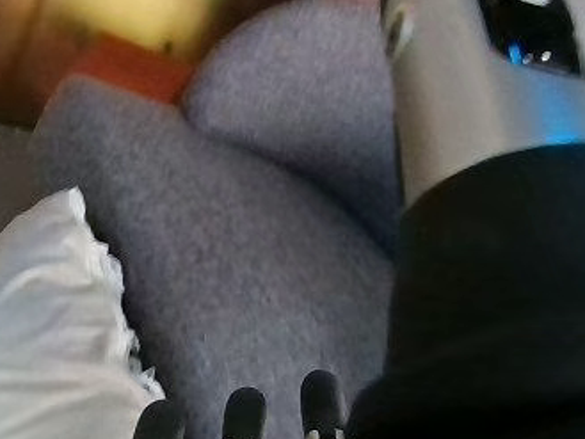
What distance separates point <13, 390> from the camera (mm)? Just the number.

413

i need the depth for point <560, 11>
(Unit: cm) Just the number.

7.3

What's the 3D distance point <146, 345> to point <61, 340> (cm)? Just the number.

8.0

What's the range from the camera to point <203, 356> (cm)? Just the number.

48.3

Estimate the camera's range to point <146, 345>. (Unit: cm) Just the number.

49.3

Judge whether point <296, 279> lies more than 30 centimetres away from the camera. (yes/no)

Yes.

